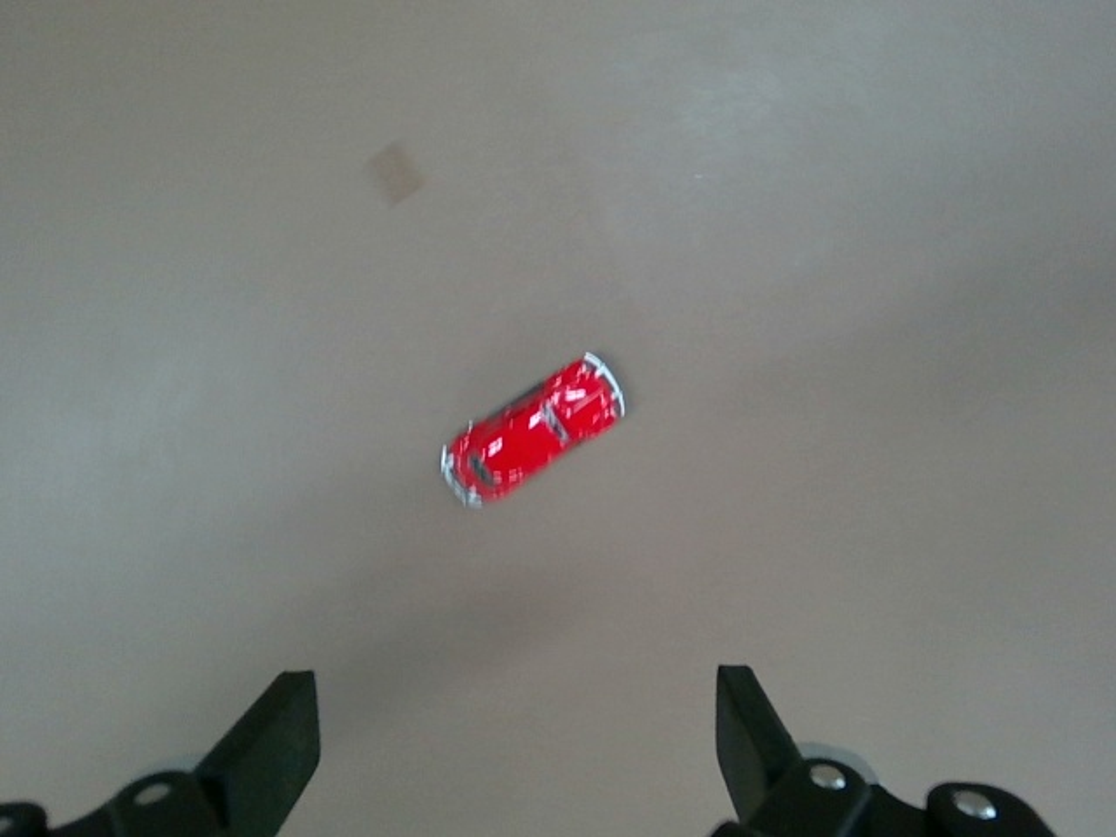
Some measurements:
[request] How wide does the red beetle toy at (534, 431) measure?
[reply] 43 millimeters.
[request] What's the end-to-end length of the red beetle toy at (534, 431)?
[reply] 124 millimeters.
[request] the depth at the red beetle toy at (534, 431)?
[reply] 401 millimeters.
